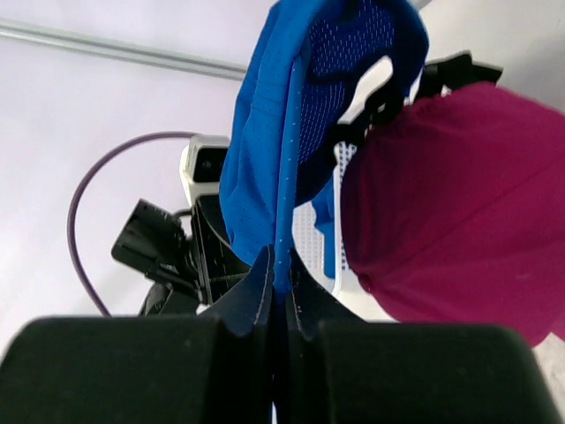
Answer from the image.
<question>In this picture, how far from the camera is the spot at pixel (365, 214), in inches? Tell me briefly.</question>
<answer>The camera is separated from the spot at pixel (365, 214) by 8.7 in.</answer>
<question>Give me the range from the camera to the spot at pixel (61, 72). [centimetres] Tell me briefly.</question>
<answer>The spot at pixel (61, 72) lies at roughly 70.8 cm from the camera.</answer>
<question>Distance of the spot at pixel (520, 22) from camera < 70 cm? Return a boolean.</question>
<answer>true</answer>
